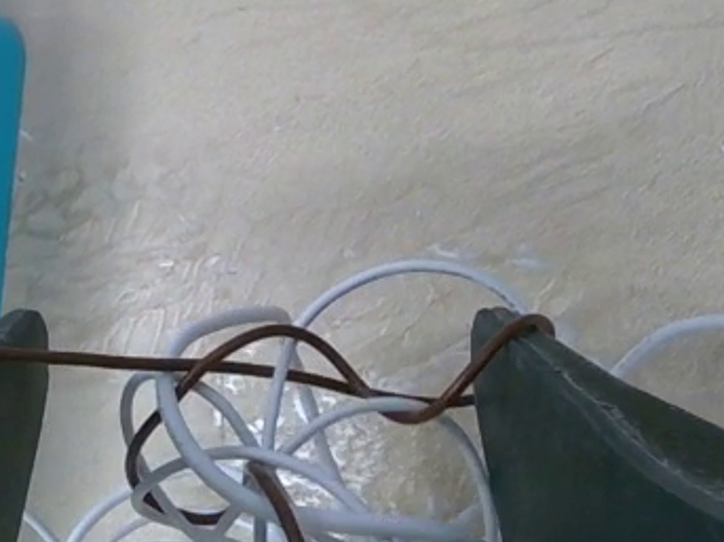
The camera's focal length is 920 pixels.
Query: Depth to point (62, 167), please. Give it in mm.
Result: 252
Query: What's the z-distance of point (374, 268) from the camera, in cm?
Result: 21
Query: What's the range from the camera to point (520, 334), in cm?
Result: 13
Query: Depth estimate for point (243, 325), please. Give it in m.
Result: 0.22
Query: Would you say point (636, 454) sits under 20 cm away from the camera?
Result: Yes
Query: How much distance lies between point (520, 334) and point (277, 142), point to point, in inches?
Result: 4
